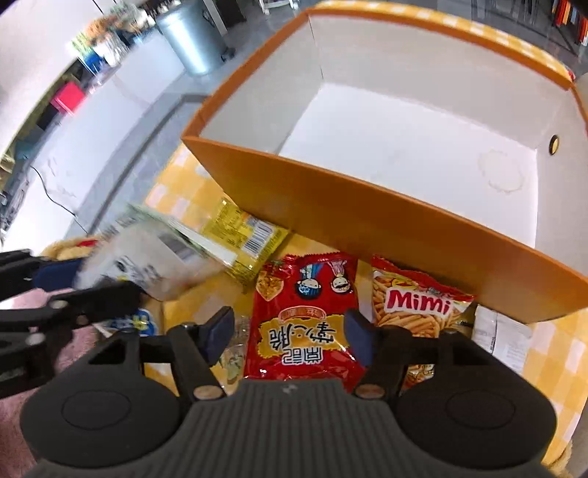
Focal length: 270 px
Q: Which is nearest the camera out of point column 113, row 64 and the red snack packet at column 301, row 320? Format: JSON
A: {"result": "red snack packet at column 301, row 320"}
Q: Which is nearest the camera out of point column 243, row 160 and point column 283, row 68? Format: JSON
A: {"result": "point column 243, row 160"}
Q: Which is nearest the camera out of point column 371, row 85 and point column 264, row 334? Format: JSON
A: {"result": "point column 264, row 334"}
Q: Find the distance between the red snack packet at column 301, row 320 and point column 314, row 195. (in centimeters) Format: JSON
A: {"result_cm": 8.2}
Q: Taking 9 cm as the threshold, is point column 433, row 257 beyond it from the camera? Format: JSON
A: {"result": true}
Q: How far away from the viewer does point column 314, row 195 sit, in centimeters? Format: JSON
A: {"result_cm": 16.7}
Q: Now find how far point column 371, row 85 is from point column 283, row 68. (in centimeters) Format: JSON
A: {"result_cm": 12.6}
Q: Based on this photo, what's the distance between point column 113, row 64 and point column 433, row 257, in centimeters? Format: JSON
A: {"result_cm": 155.7}
